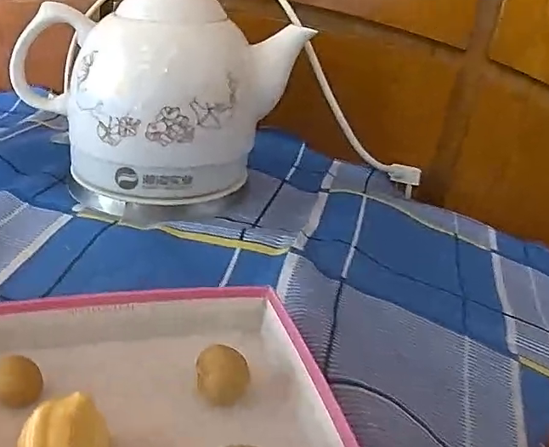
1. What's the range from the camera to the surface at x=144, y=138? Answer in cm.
35.4 centimetres
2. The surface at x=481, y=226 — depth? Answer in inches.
20.1 inches
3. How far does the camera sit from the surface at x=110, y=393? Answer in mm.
227 millimetres
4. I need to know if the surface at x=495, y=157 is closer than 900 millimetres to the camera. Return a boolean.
True
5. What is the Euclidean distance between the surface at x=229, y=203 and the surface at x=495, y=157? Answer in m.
0.292 metres
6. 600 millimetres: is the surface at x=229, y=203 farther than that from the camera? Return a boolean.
False
